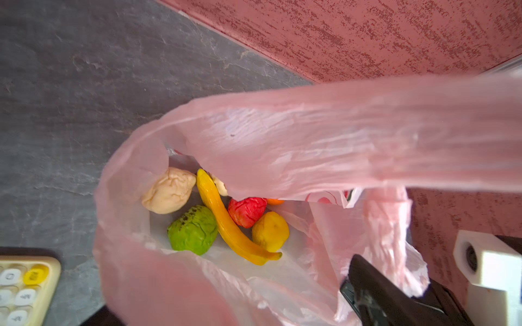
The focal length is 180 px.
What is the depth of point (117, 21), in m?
0.36
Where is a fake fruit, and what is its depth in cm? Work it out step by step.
Position in the image: (194, 234)
Opposite edges: (181, 216), (208, 249)
Apparent span = sqrt((208 - 181)**2 + (249 - 216)**2) = 43 px
Real span ~ 6.4 cm
Distance from the camera = focal length * real span / apparent span = 180 * 6.4 / 43 = 26.8 cm
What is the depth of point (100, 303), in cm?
24.7
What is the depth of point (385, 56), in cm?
54.6
